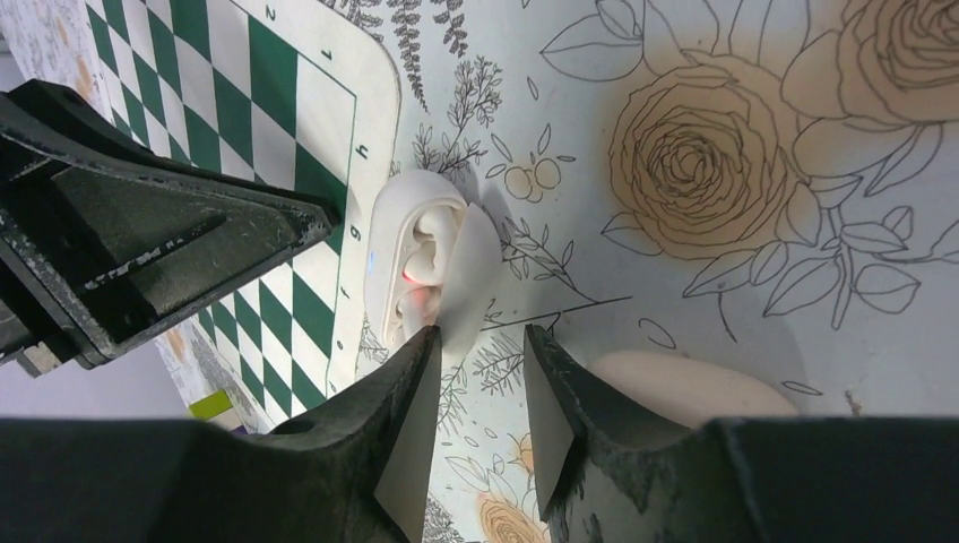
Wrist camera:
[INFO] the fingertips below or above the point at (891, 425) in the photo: Above.
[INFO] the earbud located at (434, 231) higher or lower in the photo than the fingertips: Higher.
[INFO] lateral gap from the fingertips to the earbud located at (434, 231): Left by 0.5 inches.
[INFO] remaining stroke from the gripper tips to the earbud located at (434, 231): 0.7 inches.
